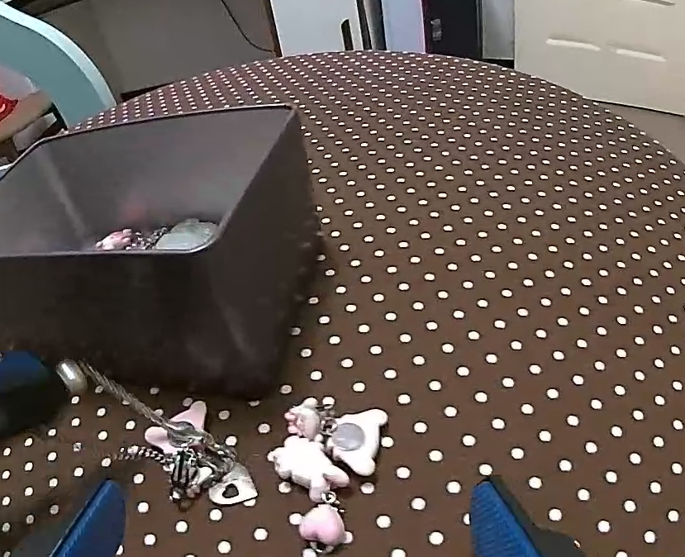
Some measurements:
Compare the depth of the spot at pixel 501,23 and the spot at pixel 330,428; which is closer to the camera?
The spot at pixel 330,428.
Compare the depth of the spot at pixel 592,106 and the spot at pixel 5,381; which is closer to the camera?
The spot at pixel 5,381.
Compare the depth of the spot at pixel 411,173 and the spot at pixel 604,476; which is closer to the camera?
The spot at pixel 604,476.
